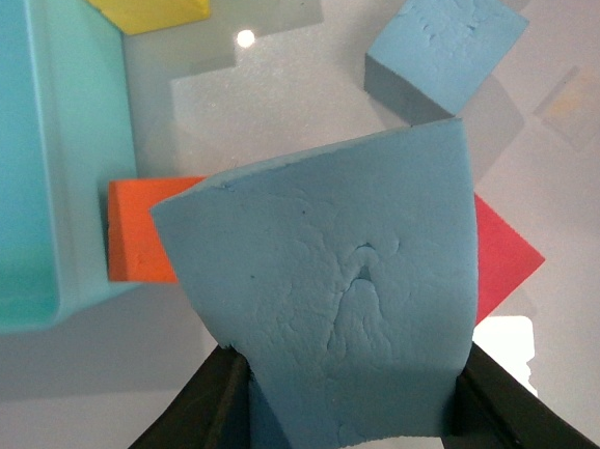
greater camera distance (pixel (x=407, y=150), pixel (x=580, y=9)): pixel (x=580, y=9)
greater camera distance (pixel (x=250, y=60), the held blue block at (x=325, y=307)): pixel (x=250, y=60)
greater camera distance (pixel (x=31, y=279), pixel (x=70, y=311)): pixel (x=31, y=279)
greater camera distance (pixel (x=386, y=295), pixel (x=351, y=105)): pixel (x=351, y=105)
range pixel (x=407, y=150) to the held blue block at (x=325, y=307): 34 millimeters
